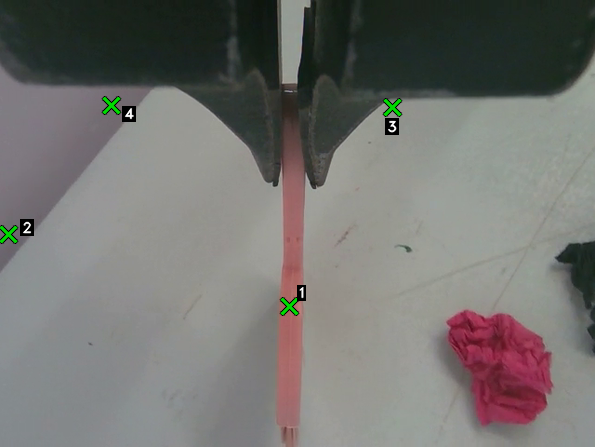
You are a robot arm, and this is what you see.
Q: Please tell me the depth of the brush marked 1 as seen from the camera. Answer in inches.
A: The camera is 6.7 inches from the brush marked 1.
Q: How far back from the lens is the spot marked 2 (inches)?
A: Depth: 18.5 inches.
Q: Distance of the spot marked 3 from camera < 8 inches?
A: nope
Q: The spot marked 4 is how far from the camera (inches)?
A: Roughly 19.3 inches from the viewpoint.
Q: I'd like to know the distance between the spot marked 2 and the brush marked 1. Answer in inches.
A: Straight line: 18.0 inches.
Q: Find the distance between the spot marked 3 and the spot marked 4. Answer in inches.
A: It comes to 13.7 inches.
